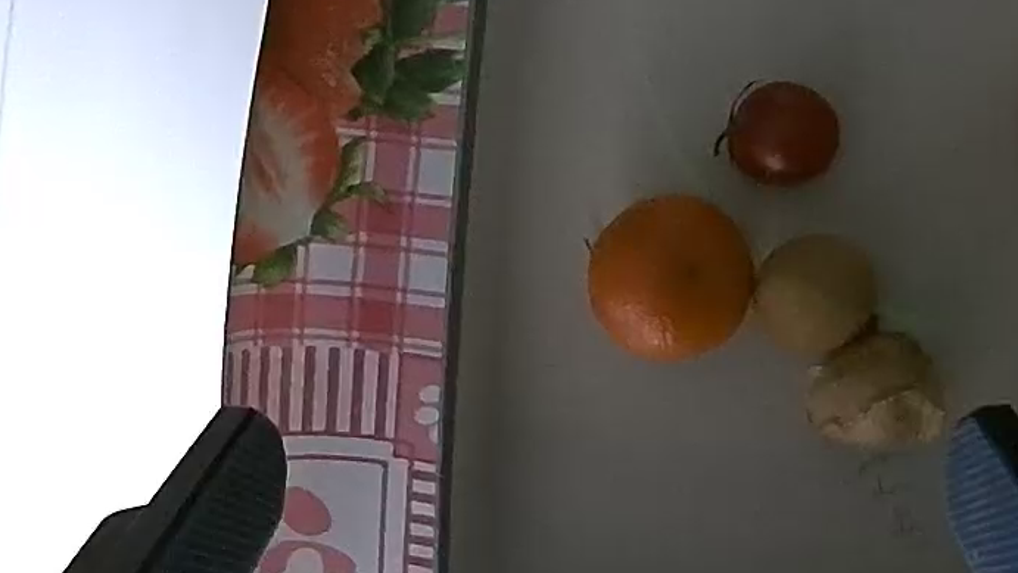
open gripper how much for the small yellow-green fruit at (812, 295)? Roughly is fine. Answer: 3 centimeters.
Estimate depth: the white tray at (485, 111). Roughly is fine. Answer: 20 centimeters.
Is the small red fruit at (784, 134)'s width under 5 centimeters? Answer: Yes.
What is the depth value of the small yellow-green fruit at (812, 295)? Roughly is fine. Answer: 19 centimeters.
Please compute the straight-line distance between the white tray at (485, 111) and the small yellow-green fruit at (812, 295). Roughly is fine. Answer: 8 centimeters.
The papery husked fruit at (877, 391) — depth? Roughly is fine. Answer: 18 centimeters.
